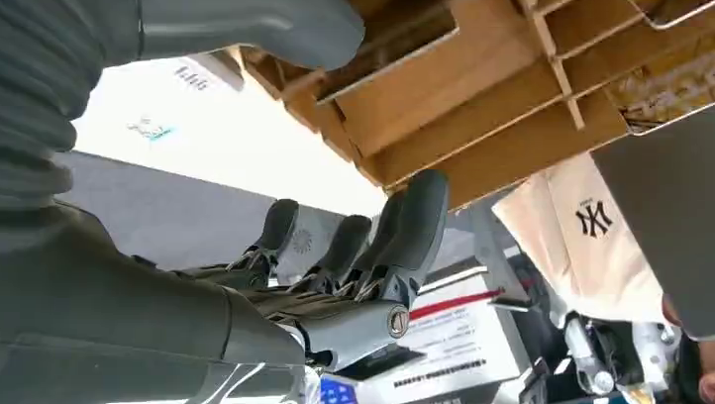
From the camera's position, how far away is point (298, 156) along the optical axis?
17.23 inches

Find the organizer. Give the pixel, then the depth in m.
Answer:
(499, 83), 0.209 m

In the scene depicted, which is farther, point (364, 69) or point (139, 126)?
point (139, 126)

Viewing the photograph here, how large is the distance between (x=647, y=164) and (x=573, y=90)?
0.127 m

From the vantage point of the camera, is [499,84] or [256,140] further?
[256,140]

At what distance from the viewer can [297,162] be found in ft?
1.476

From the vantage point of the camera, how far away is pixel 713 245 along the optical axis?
0.794ft

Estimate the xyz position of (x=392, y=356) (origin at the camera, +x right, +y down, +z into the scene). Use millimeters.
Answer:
(121, 534, 1466)

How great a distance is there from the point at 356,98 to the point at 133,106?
0.141 metres

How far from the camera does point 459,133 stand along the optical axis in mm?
217

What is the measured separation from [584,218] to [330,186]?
54.6cm

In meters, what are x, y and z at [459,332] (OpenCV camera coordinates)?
(1.773, 2.277, 7.420)

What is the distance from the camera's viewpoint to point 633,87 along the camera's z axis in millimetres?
181

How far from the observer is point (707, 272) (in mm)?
239

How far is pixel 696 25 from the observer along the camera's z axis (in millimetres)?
174

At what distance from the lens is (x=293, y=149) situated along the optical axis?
418 mm

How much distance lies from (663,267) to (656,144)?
0.275ft
